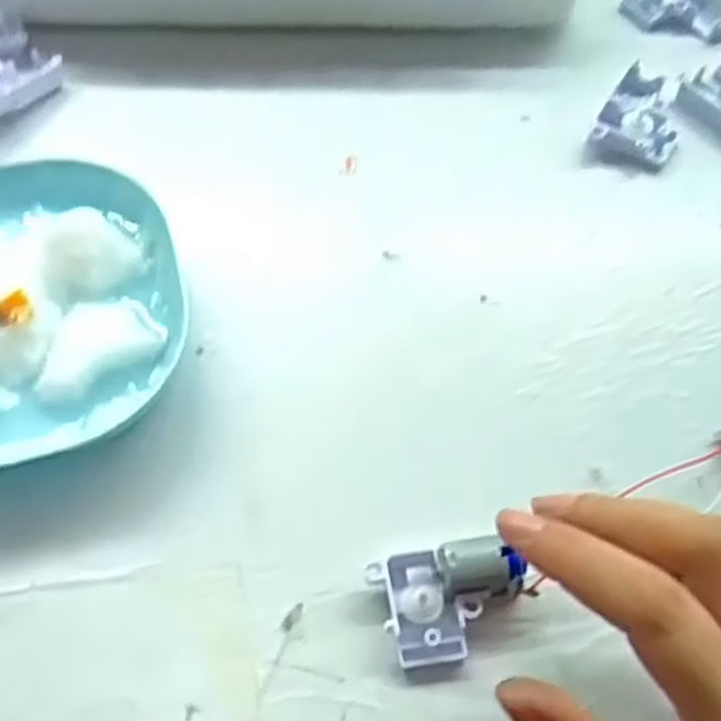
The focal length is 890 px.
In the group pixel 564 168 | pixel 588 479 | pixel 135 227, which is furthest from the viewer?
pixel 564 168

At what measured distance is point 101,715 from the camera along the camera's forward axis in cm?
27.3

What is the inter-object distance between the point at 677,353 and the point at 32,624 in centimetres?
25.5

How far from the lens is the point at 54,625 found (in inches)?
11.31

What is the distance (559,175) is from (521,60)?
2.82 inches

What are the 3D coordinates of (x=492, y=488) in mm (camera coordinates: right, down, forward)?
(47, 46, 318)

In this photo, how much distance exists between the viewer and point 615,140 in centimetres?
39.4

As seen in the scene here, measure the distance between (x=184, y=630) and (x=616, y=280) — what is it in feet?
0.713

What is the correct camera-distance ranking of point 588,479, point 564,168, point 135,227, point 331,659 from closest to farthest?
point 331,659 < point 588,479 < point 135,227 < point 564,168

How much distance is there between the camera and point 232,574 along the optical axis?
298 mm

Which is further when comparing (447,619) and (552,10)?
(552,10)

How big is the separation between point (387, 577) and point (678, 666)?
0.103m

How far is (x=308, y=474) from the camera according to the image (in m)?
0.318

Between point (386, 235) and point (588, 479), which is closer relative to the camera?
point (588, 479)

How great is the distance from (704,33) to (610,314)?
174mm

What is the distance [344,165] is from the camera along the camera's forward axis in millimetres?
399

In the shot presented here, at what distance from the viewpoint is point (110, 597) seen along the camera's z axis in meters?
0.293

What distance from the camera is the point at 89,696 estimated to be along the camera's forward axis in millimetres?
276

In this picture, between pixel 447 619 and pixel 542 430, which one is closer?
pixel 447 619

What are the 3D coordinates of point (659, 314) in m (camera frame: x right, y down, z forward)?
(0.121, -0.018, 0.362)

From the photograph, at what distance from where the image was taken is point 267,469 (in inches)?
12.54

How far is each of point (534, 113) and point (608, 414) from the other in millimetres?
158

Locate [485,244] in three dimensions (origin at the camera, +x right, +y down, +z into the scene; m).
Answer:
(0.052, -0.049, 0.376)
